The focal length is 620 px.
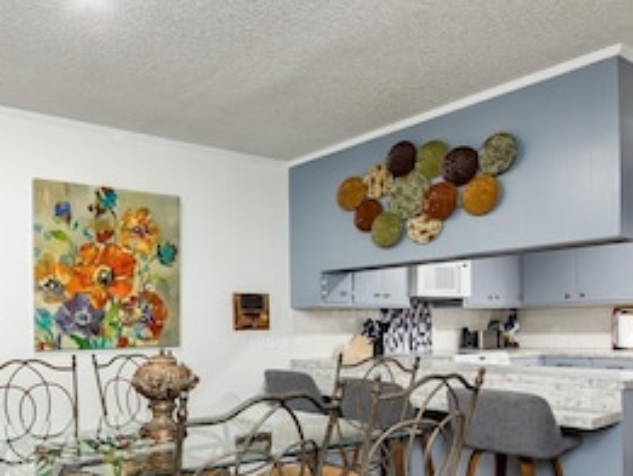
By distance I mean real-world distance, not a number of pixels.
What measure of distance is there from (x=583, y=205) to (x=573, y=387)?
0.82m

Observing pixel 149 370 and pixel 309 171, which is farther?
pixel 309 171

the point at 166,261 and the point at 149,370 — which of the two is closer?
the point at 149,370

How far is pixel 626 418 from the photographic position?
3.02m

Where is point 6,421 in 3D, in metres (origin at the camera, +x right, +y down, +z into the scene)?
(-1.62, 0.95, 2.85)

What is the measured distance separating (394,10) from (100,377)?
230 cm

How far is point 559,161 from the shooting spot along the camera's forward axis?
10.8 feet

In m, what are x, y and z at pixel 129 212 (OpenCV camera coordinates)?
(-1.14, -0.15, 3.59)

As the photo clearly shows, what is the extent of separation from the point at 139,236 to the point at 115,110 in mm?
747

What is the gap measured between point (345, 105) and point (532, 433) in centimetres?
188

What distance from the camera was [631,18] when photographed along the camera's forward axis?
2910 mm

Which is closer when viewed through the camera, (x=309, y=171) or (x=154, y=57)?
(x=154, y=57)

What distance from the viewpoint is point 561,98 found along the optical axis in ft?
10.8

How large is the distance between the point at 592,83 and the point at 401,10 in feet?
3.50

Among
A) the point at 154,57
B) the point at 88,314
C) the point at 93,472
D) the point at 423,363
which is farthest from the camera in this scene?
the point at 423,363

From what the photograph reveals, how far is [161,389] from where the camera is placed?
2.16 metres

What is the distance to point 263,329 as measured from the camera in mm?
4297

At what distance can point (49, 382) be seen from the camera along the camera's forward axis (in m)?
3.04

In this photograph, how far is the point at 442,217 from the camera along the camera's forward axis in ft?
12.0

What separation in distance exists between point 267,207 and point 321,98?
3.90ft

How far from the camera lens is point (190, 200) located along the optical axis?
3954 mm

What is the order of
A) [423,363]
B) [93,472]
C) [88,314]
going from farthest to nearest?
1. [423,363]
2. [88,314]
3. [93,472]

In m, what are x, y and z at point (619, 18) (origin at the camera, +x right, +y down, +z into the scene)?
(1.08, -0.81, 2.90)
